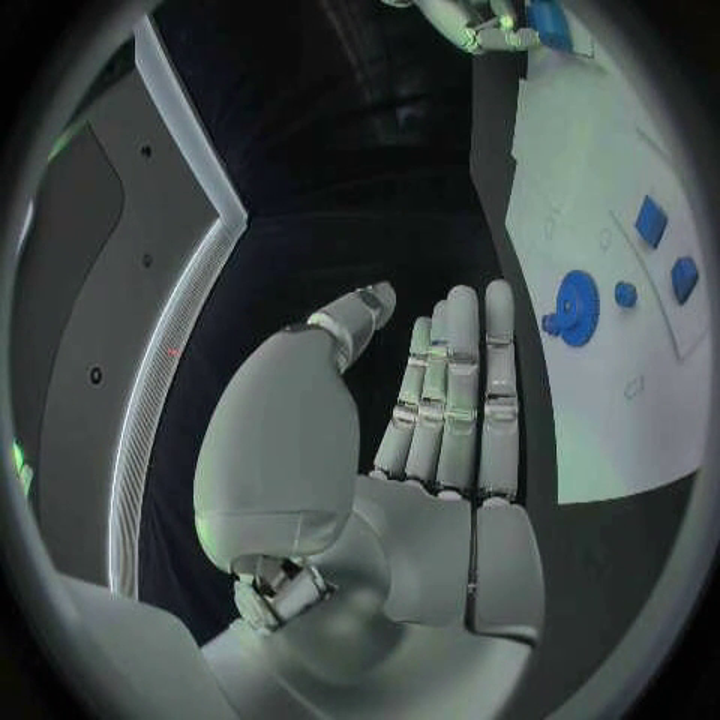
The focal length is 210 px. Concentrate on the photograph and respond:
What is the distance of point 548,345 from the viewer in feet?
0.648

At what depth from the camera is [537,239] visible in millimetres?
209

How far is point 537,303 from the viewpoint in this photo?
0.749 ft

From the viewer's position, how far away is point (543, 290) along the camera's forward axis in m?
0.208

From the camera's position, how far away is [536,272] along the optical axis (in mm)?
227

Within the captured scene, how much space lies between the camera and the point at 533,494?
0.207 metres
